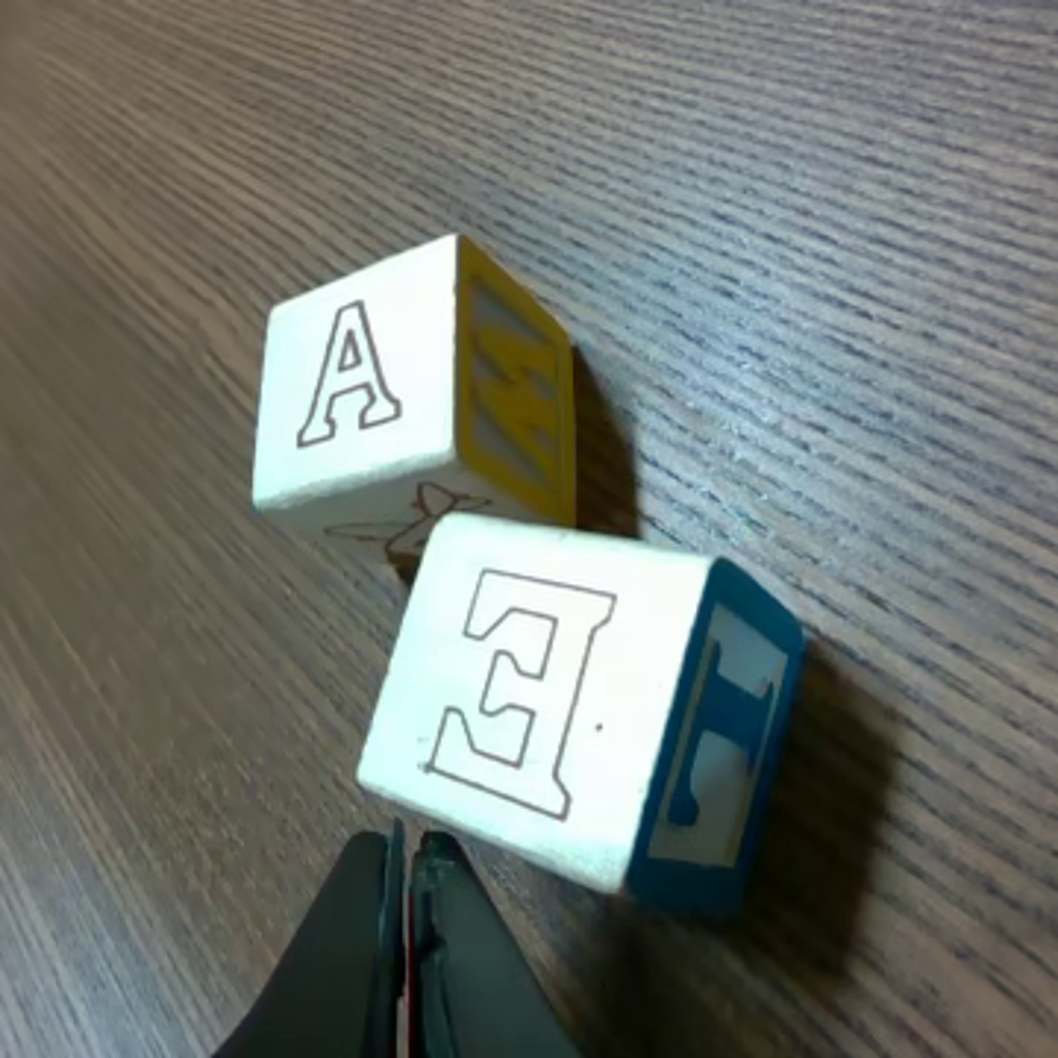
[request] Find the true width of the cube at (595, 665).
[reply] 1.6 in.
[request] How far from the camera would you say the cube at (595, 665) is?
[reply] 3.3 in.
